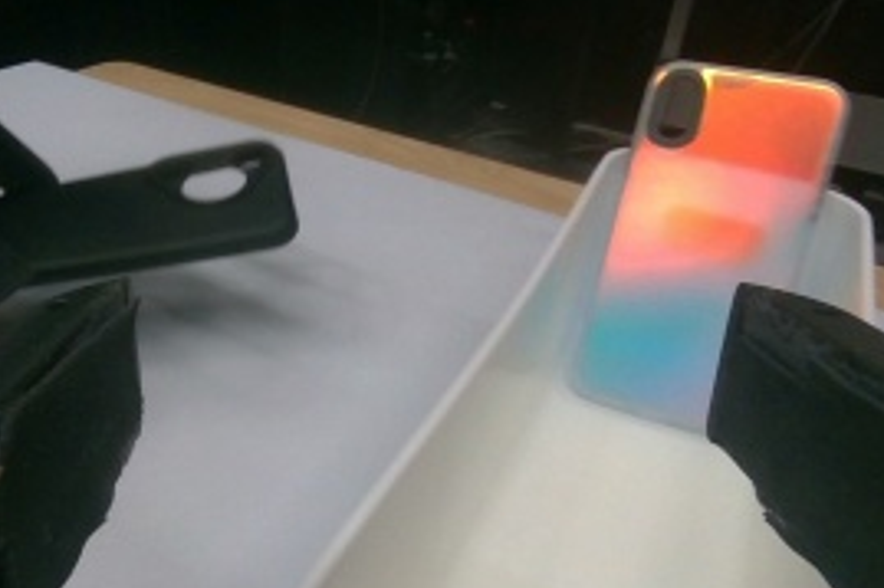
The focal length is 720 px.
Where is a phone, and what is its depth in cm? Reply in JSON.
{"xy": [741, 126], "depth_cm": 28.3}
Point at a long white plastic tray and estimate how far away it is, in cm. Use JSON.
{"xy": [557, 546], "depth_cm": 24.8}
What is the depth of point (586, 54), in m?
1.696
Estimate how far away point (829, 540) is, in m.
0.076
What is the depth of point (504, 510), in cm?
26.0
